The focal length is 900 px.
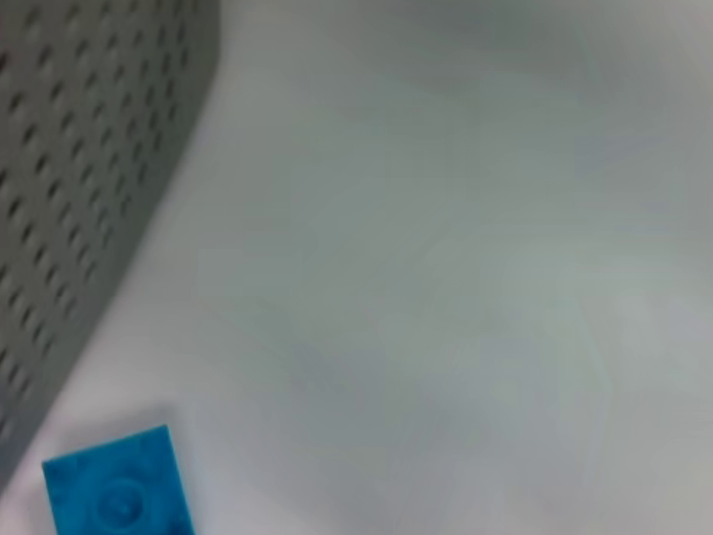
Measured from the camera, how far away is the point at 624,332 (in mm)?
269

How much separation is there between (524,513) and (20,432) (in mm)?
132

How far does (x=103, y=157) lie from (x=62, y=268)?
0.087 ft

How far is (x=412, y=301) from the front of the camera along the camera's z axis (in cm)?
26.7

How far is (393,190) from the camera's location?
28.1cm

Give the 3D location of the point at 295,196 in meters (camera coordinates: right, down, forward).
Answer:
(-0.019, -0.022, 0.277)

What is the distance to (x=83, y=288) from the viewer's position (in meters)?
0.223

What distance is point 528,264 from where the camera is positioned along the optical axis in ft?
0.904

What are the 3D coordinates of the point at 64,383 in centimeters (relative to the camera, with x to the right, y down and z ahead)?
(-7.5, 3.0, 23.6)

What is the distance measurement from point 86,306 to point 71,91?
7.2 cm

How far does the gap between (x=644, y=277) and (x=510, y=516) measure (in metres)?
0.086

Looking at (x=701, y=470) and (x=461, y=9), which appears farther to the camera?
(x=461, y=9)

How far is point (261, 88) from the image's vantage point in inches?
11.45

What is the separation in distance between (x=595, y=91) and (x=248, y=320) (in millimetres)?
141

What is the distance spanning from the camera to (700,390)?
26.4cm

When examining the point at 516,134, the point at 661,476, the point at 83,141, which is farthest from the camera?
the point at 516,134

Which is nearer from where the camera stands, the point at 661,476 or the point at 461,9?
the point at 661,476

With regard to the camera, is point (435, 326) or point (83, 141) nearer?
point (83, 141)

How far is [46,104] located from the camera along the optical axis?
16.7cm

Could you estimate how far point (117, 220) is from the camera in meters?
0.231

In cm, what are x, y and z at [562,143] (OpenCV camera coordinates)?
(6.7, -4.1, 29.4)

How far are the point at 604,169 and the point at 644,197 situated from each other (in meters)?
0.016

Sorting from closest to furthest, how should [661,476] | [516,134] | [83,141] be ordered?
[83,141] → [661,476] → [516,134]
